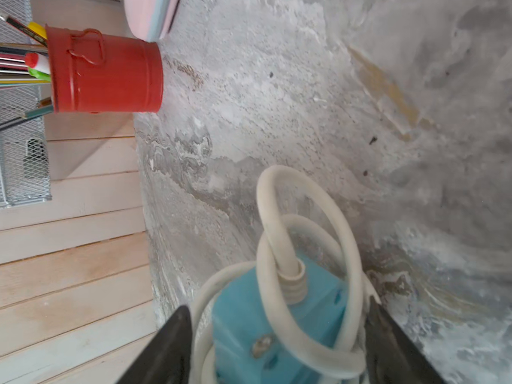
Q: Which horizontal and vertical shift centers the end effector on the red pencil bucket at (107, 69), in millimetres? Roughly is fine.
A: 205 millimeters left / 24 millimeters up.
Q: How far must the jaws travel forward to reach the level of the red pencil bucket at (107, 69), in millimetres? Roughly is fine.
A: About 278 millimeters.
